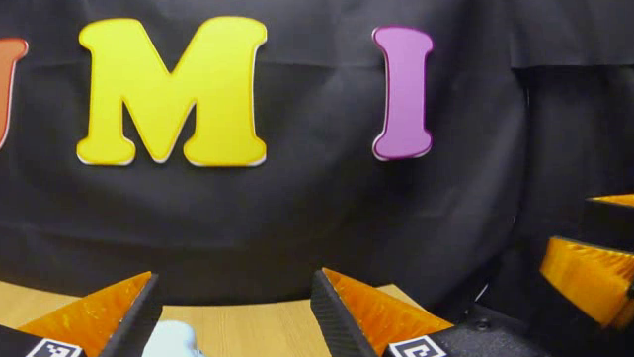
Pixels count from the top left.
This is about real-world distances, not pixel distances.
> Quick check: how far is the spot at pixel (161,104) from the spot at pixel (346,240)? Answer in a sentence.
A string stretched from the spot at pixel (161,104) to the spot at pixel (346,240) would measure 45.6 cm.
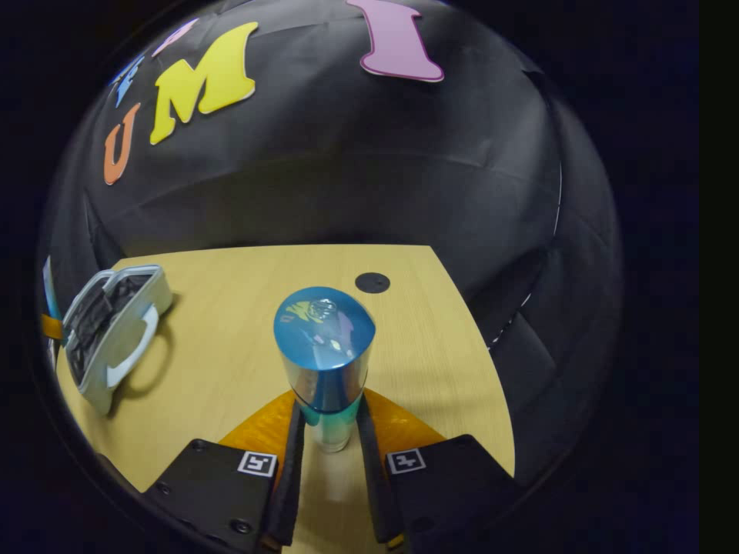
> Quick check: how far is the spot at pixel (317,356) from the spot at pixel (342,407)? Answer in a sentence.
A string stretched from the spot at pixel (317,356) to the spot at pixel (342,407) would measure 3.9 cm.
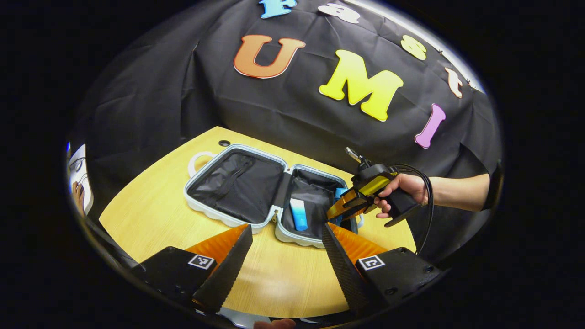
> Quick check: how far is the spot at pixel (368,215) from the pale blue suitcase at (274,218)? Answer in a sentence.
A string stretched from the spot at pixel (368,215) to the pale blue suitcase at (274,218) would measure 40.9 cm.
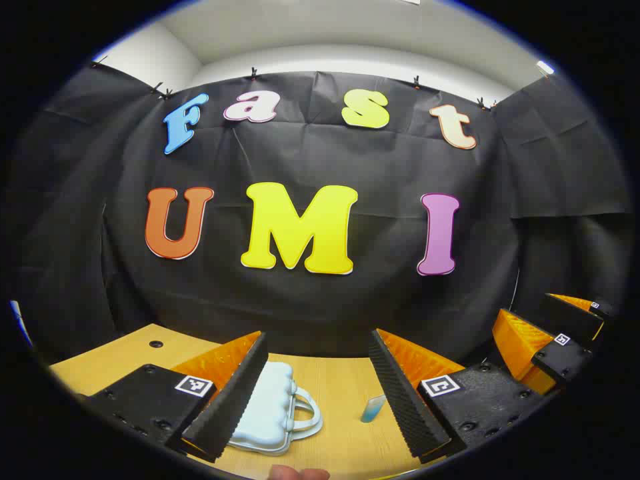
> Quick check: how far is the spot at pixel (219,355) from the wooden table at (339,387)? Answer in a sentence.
A string stretched from the spot at pixel (219,355) to the wooden table at (339,387) would measure 53.8 cm.
